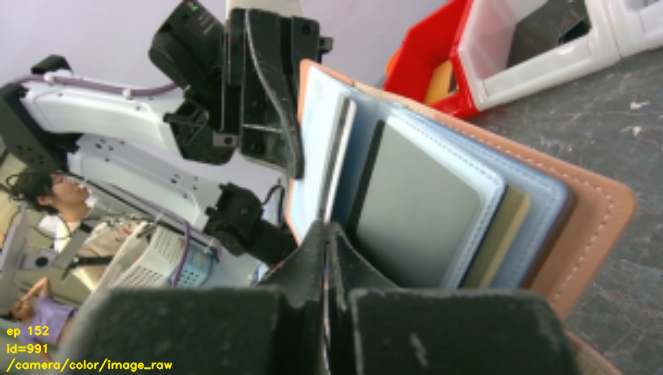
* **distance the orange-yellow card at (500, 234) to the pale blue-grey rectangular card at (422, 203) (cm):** 3
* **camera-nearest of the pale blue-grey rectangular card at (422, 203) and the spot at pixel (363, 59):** pale blue-grey rectangular card at (422, 203)
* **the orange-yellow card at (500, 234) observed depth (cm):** 8
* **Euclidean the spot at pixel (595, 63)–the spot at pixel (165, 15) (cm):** 69
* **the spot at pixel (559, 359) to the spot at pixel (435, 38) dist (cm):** 52
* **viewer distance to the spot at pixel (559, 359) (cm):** 3
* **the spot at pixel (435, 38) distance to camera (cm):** 48
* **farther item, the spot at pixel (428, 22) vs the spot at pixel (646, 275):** spot at pixel (428, 22)
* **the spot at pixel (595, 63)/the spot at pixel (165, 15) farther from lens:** spot at pixel (165, 15)
